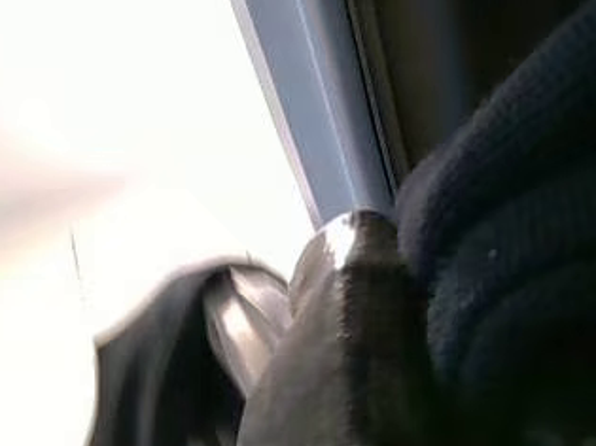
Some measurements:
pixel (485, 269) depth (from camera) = 0.060m
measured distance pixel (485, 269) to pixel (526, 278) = 0.003m
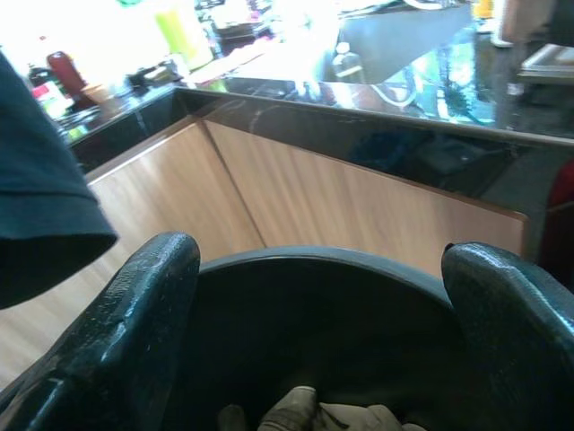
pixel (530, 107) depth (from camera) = 0.370m
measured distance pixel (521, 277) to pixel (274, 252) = 0.158m
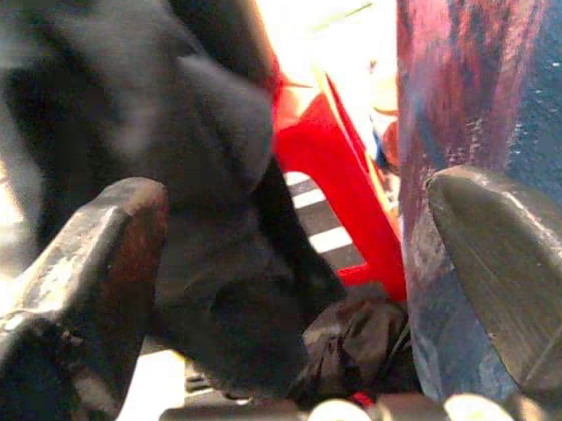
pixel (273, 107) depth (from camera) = 0.443m
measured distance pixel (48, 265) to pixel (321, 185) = 0.428m
